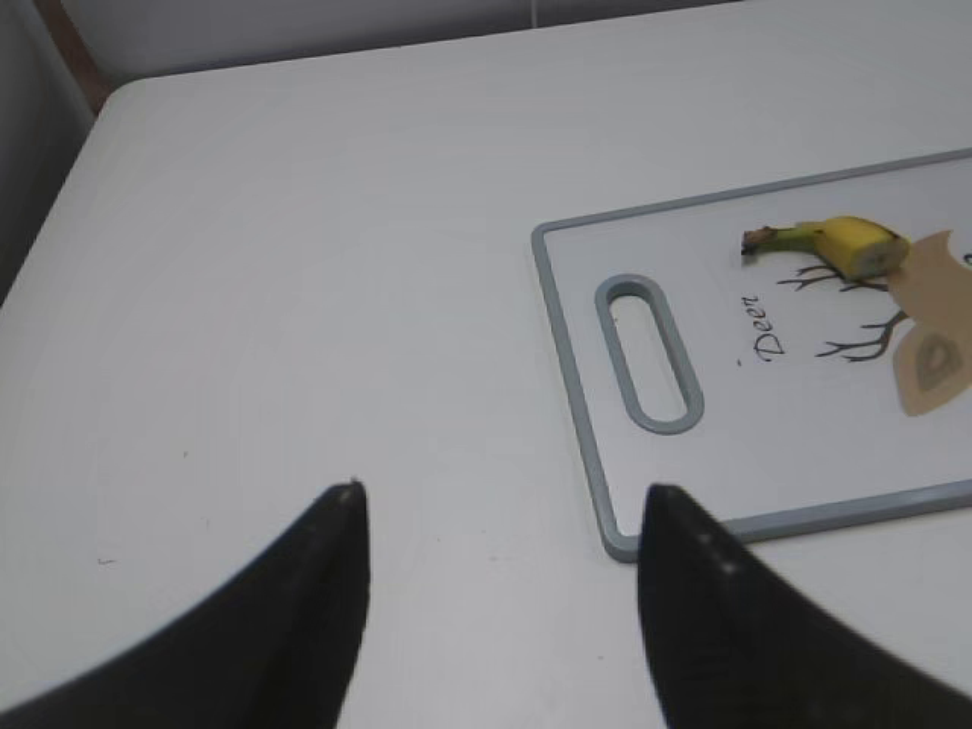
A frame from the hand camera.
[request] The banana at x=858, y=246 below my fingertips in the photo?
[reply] No.
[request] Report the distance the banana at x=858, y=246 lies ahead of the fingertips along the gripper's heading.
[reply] Approximately 11.7 inches.
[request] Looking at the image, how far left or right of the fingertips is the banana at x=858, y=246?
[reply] Approximately 7.7 inches to the right.
